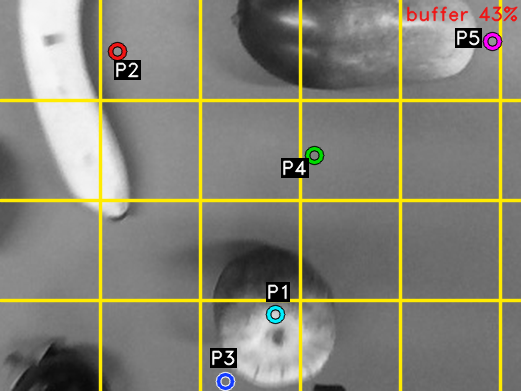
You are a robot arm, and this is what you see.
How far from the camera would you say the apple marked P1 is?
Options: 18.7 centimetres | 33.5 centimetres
33.5 centimetres
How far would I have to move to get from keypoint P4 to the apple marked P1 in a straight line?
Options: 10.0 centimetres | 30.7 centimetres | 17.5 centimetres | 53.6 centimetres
10.0 centimetres
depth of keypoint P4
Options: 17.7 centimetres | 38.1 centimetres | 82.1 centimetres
38.1 centimetres
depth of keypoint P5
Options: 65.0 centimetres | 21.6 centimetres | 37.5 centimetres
37.5 centimetres
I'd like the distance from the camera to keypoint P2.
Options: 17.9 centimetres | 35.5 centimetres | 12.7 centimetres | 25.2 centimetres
35.5 centimetres
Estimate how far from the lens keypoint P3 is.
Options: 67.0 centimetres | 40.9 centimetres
40.9 centimetres
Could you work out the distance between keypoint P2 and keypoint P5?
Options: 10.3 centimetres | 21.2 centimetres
21.2 centimetres
